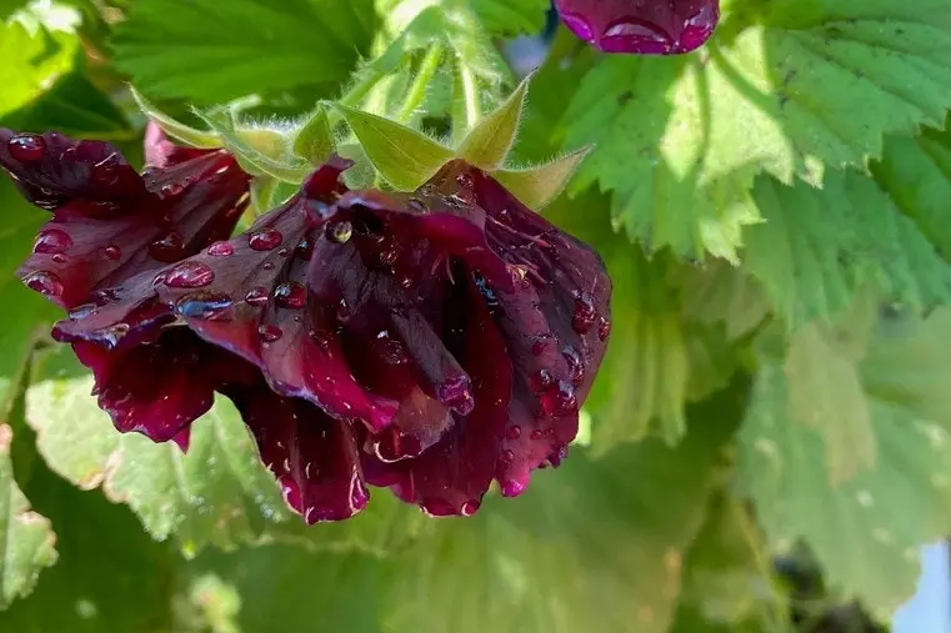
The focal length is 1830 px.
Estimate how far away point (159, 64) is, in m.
0.194
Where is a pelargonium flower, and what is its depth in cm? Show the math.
Position in the image: (341, 331)
Opposite edges: (24, 274), (590, 378)
Apparent span = √((590 − 24)² + (378 − 274)²) = 575 px
True span ≈ 4.6 cm
Depth = focal length × true span ÷ apparent span = 1830 × 4.6 ÷ 575 = 14.6 cm
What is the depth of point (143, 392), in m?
0.150
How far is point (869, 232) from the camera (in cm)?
20.0
